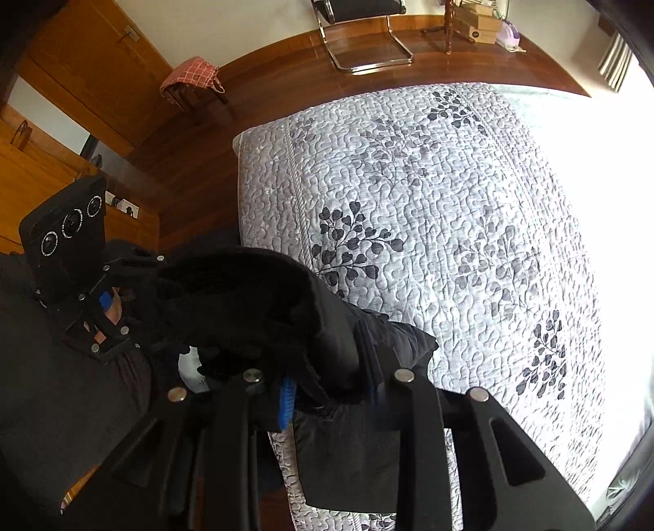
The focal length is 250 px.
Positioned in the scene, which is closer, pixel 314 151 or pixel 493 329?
pixel 493 329

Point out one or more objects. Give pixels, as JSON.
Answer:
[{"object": "metal chair", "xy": [360, 36]}]

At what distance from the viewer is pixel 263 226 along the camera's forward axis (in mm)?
495

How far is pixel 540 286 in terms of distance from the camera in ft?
1.166

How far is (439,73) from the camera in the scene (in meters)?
1.113

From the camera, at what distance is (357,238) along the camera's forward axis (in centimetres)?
44.0

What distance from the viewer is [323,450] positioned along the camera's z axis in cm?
32.8

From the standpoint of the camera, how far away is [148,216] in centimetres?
117.5

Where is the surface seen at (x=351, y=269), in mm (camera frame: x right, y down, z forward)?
(39, 5, 430)

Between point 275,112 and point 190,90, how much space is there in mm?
951

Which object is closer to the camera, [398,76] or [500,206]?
[500,206]

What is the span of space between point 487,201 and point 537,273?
177 millimetres

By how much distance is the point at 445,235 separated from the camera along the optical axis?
413mm

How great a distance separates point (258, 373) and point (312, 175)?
0.471m

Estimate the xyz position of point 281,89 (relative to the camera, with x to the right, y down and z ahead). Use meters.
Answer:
(-0.317, -1.202, 1.370)

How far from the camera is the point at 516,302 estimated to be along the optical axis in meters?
0.363

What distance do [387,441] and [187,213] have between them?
1.386 meters

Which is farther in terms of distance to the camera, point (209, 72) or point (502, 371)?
point (209, 72)
